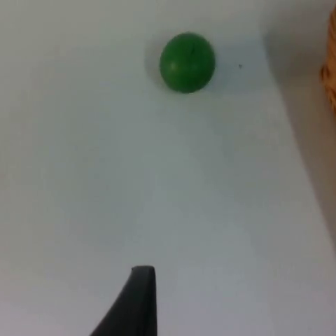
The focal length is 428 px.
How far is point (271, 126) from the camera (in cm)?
36.5
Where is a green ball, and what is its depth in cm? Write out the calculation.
Pixel: (187, 62)
Endpoints: (187, 32), (187, 93)
Size in pixels = 93 - 32 = 61 px
True size: about 4.6 cm
Depth = focal length * true size / size in pixels = 428 * 4.6 / 61 = 32.3 cm
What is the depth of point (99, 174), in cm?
34.1
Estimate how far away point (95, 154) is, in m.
0.342
